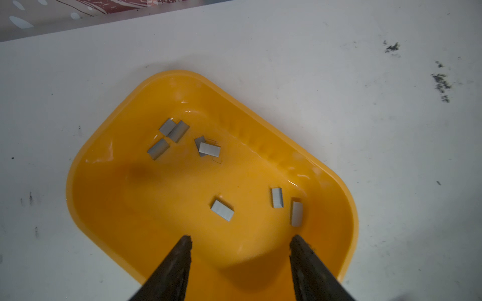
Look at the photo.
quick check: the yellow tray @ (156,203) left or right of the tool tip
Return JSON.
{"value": "left"}
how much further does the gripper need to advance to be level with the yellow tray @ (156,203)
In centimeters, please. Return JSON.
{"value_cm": 9.2}
